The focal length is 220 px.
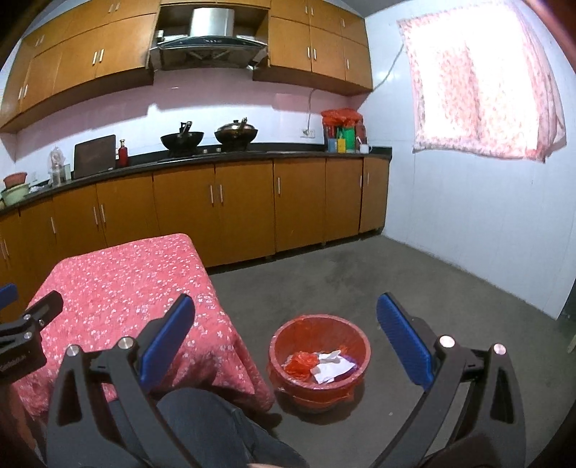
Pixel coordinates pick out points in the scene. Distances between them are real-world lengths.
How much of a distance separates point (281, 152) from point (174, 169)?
0.676 metres

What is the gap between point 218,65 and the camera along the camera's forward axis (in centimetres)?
138.5

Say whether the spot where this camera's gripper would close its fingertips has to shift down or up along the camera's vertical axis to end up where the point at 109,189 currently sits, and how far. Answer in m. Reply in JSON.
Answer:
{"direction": "up", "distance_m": 0.298}

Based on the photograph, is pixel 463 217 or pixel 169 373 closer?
pixel 169 373

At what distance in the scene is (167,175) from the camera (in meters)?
1.101

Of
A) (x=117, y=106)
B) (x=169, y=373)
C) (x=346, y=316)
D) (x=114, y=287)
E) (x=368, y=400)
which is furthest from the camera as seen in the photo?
(x=117, y=106)

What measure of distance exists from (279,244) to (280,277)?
26.4cm

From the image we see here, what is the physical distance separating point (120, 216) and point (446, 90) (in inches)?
97.32

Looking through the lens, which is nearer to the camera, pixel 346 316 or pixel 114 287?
pixel 114 287

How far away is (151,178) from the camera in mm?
1057

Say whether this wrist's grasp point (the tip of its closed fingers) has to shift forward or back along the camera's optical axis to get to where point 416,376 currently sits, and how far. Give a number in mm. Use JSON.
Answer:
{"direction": "back", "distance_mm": 63}

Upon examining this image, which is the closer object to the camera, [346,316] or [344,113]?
[346,316]

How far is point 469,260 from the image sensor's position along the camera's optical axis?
1.253 metres

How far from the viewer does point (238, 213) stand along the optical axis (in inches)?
53.82

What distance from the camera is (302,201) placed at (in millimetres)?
1549

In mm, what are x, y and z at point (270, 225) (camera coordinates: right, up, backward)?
(-109, 68, -1494)

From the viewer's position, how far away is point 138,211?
1.071 metres

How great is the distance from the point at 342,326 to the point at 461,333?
74.6 centimetres

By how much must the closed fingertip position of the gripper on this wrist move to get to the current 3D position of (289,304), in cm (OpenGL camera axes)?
(1.5, -33.4, -101.1)

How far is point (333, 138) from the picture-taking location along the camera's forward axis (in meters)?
1.965

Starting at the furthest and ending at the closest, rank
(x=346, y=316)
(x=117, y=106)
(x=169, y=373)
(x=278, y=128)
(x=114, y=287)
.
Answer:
(x=278, y=128) > (x=117, y=106) > (x=346, y=316) > (x=114, y=287) > (x=169, y=373)

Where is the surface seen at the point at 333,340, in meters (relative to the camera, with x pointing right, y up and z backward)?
(0.154, -0.346, -0.655)

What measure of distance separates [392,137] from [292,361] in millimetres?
1992

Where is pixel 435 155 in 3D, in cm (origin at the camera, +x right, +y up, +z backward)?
(119.3, 63.6, -139.0)

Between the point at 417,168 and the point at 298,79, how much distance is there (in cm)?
130.7

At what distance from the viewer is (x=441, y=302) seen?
3.358ft

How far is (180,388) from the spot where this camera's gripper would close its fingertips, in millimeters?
278
